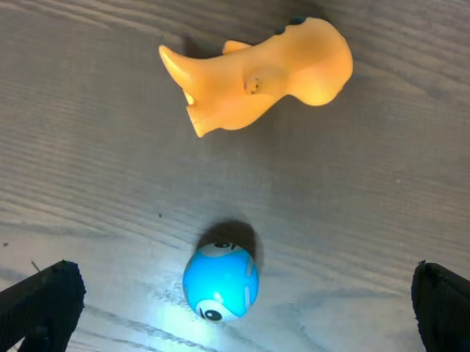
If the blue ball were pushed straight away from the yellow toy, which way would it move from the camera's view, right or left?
left
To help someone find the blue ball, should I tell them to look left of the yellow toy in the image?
yes
